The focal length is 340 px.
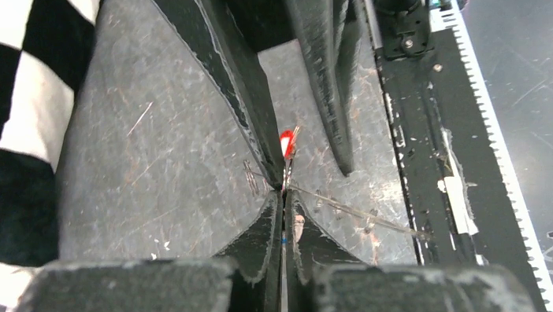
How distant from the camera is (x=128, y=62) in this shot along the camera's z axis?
0.626 m

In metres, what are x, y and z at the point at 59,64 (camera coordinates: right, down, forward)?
(-0.351, -0.150, 0.560)

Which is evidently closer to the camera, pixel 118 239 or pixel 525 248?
pixel 525 248

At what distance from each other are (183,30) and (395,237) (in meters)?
0.369

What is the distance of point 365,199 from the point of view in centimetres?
43.5

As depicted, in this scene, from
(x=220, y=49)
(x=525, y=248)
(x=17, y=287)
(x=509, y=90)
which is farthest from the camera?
(x=17, y=287)

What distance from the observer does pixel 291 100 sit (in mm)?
511

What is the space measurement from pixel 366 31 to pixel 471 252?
34.3 cm

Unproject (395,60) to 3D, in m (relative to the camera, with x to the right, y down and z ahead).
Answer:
(0.174, -0.140, 0.486)

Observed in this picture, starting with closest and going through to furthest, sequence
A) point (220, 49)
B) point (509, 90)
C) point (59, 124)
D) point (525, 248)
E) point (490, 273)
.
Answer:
1. point (490, 273)
2. point (220, 49)
3. point (525, 248)
4. point (509, 90)
5. point (59, 124)

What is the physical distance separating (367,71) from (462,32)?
0.144 metres

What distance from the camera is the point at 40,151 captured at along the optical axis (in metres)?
0.491

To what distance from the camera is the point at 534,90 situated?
16.55 inches

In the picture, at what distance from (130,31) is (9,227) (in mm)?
391

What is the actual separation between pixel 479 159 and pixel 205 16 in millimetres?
405

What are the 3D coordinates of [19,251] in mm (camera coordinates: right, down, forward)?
(-345, 129, 468)

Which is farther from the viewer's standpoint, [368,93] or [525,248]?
[368,93]

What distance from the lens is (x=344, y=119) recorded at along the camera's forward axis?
0.410 feet

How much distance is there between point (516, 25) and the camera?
17.89 inches

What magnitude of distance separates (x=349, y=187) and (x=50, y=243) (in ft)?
1.453

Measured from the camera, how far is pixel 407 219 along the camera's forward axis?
0.414 meters

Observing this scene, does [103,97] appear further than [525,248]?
Yes

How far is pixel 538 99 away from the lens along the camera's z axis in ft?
1.363
